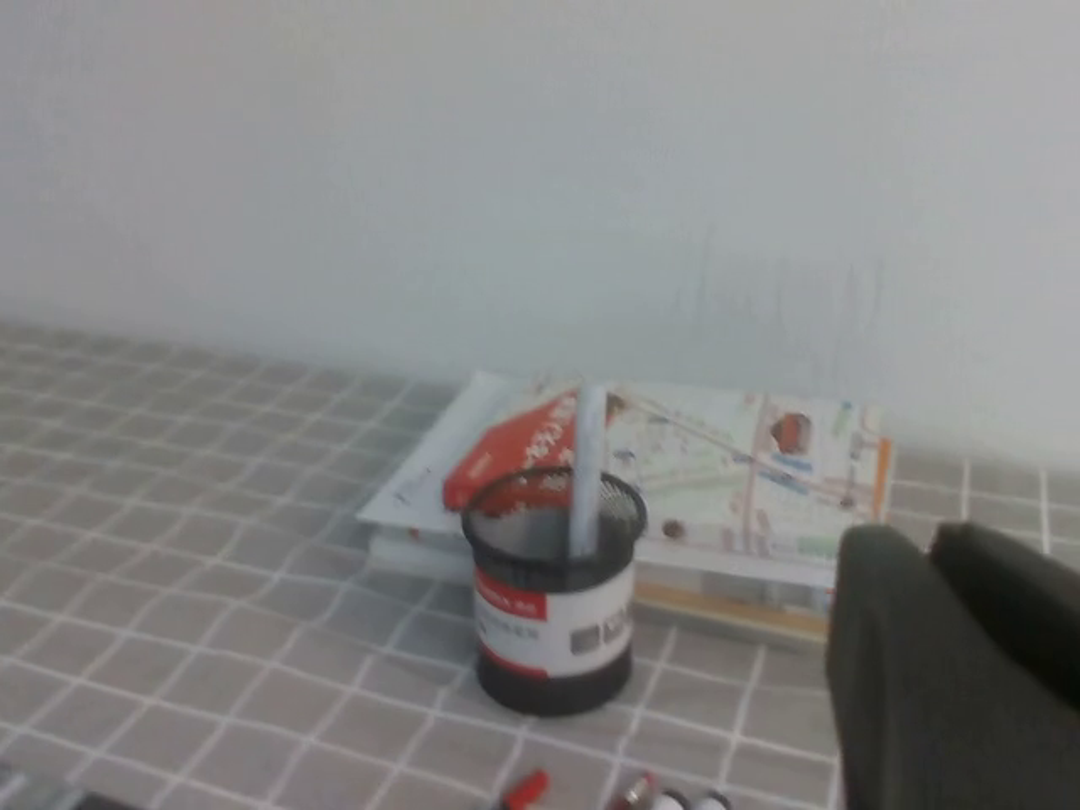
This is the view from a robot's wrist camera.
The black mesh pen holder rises 94mm from the table.
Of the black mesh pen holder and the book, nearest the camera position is the black mesh pen holder.
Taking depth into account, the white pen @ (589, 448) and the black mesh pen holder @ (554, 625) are 89mm apart.
